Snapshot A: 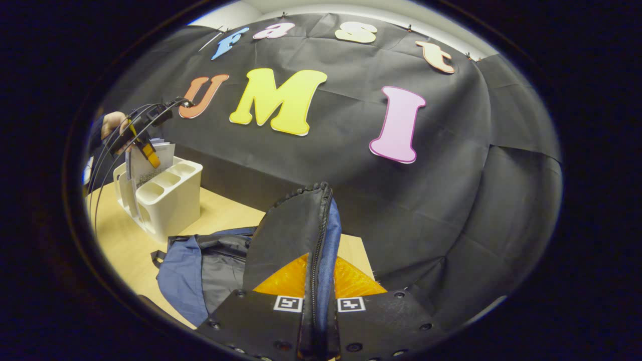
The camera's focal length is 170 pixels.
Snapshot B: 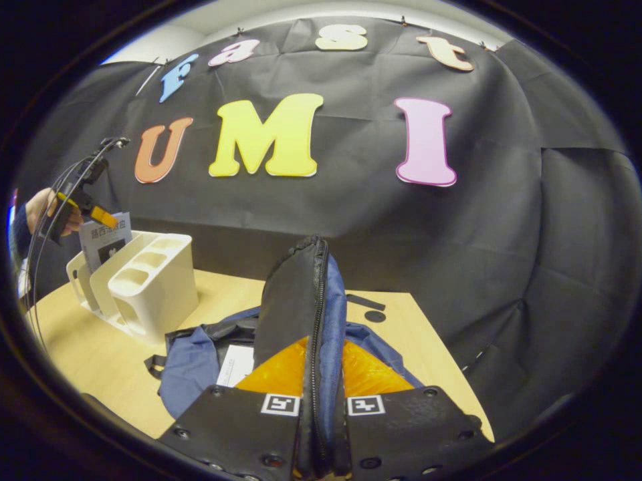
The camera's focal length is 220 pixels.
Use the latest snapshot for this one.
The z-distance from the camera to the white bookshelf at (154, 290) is 0.302 metres.
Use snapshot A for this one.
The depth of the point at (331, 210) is 0.159 metres.
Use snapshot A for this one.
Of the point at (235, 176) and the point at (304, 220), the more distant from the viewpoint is the point at (235, 176).
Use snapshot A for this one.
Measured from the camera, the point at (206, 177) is 0.651 metres away.
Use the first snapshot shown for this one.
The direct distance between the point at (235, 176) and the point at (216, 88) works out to 0.538 metres.
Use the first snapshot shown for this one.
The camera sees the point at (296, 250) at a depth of 0.141 metres.
